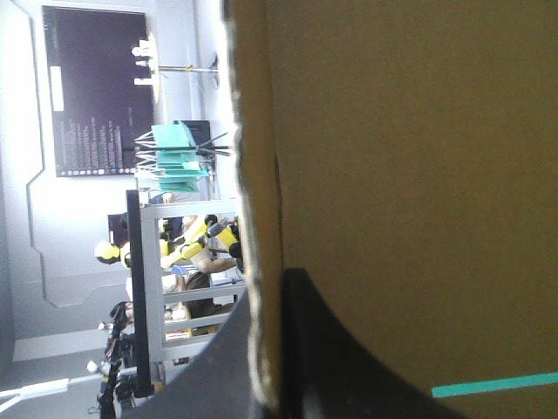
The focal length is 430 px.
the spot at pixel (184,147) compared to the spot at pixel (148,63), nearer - The spot at pixel (184,147)
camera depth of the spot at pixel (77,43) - 5.55 m
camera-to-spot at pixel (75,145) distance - 5.66 m
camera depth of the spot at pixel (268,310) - 0.09 m
